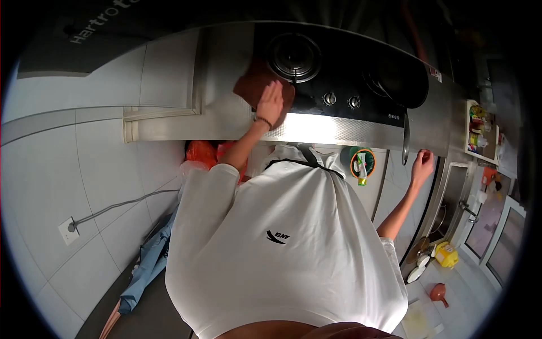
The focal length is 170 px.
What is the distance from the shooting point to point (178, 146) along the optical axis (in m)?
1.236

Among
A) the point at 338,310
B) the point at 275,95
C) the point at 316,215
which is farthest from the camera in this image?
the point at 275,95

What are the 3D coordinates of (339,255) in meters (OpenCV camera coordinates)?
(0.117, 0.139, 0.229)

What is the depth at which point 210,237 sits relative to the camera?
0.238 metres

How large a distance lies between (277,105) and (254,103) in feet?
0.277

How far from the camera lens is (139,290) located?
428 mm

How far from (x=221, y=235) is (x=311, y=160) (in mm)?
434

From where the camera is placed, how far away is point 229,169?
0.429 metres

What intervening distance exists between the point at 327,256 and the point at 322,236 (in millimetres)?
42

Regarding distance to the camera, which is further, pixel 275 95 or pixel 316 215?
pixel 275 95

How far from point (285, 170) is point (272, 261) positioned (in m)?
0.284

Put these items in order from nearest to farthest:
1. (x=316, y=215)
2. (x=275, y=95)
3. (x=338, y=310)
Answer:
(x=338, y=310) < (x=316, y=215) < (x=275, y=95)

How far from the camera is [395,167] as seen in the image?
1.215 metres

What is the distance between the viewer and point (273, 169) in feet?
1.469

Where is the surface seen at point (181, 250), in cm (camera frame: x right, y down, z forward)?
(-11.8, 11.9, 20.5)

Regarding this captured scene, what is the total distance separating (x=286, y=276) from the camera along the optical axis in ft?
0.609

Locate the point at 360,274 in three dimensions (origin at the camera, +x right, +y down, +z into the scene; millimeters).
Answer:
(147, 167, 200)

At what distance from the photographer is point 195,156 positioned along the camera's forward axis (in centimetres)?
117.6

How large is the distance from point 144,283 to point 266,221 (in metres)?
0.651

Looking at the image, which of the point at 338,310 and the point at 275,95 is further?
the point at 275,95

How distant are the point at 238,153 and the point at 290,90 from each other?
312 millimetres

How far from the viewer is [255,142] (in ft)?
1.817
